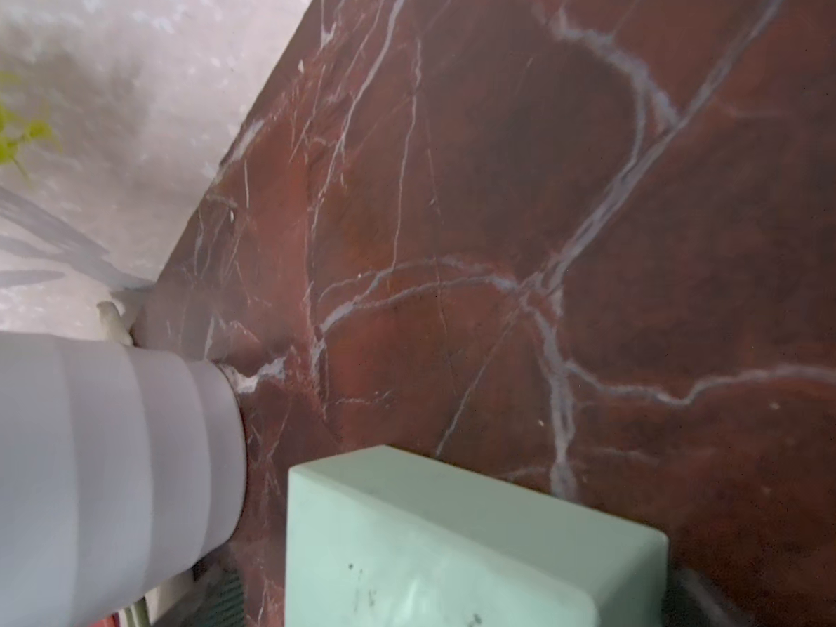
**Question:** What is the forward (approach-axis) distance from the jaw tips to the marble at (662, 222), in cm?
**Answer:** 3.7

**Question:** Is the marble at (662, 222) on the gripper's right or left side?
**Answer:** right

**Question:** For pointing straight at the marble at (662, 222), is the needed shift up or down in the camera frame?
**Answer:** up

